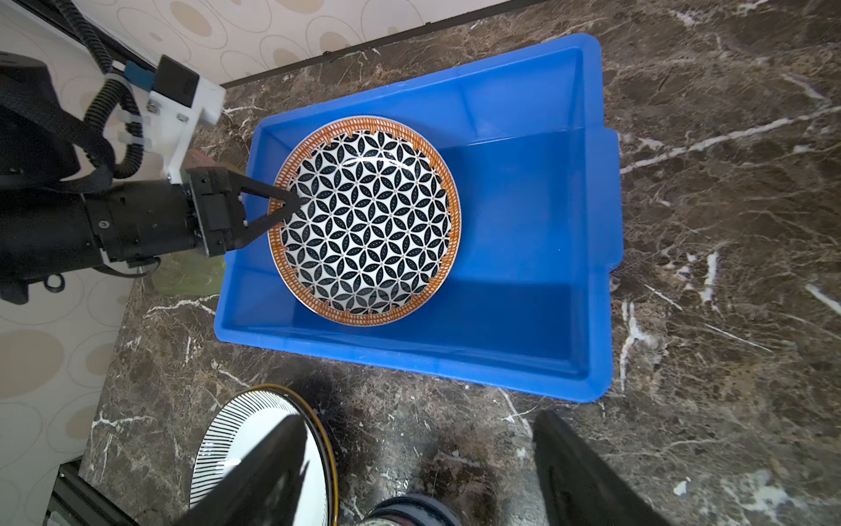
[request] What is the projected distance from the fingertips to the black-white geometric plate near (363, 250) along the approach direction? Give it in centimeters. A rough figure will do. Format: JSON
[reply] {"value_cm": 23}
[request] How far off is the blue plastic bin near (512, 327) from the hand's fingertips? Give it in centimeters. A rough figure will do. Format: JSON
[reply] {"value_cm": 21}
[request] Left of the end effector or right of it, where's the black-white geometric plate near (363, 250)? Format: JSON
[reply] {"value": "left"}
